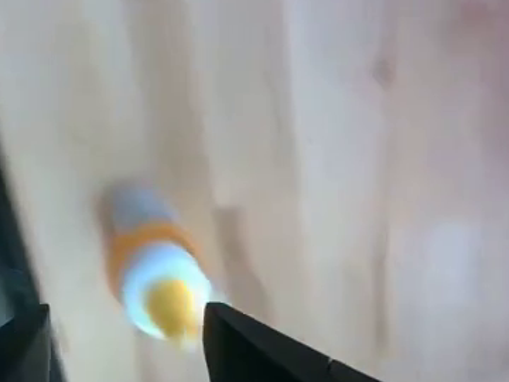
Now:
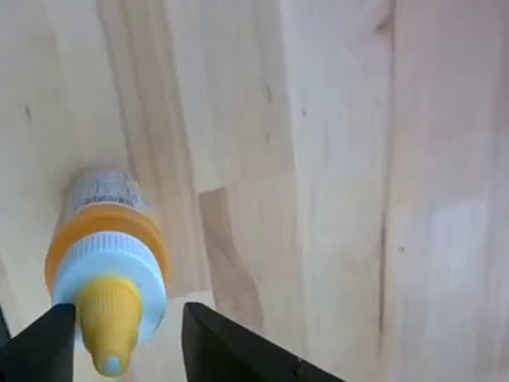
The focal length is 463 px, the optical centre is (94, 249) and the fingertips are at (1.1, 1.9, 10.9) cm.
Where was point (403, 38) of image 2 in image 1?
[401, 81]
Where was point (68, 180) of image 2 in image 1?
[105, 193]
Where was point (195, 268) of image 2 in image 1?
[214, 274]
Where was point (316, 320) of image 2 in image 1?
[321, 326]
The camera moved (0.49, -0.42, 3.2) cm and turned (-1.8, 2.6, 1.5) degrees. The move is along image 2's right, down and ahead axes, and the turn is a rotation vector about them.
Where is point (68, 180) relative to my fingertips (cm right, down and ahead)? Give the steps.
Match in image 1: (105, 193)
Lens distortion: small, but the point shifts too little to triangulate reliably
Depth: about 19.1 cm
Right of the camera = (x - centre x) * depth / focal length = (68 - 94) * 19.1 / 463 = -1.1 cm
Down from the camera = (y - centre y) * depth / focal length = (180 - 249) * 19.1 / 463 = -2.8 cm
Offset = (right, down, depth) - fingertips = (-1.1, -2.8, 19.1) - (1.1, 1.9, 10.9) = (-2.2, -4.7, 8.2) cm
Is that point where the fingertips would close? no
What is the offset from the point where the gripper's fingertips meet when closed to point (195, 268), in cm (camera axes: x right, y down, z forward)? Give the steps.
Match in image 1: (214, 274)
Lens distortion: small, but the point shifts too little to triangulate reliably
Depth: about 20.9 cm
Right of the camera = (x - centre x) * depth / focal length = (195 - 94) * 20.9 / 463 = 4.6 cm
Down from the camera = (y - centre y) * depth / focal length = (268 - 249) * 20.9 / 463 = 0.9 cm
Offset = (right, down, depth) - fingertips = (4.6, 0.9, 20.9) - (1.1, 1.9, 10.9) = (3.5, -1.0, 10.0) cm
Is that point where the fingertips would close? no
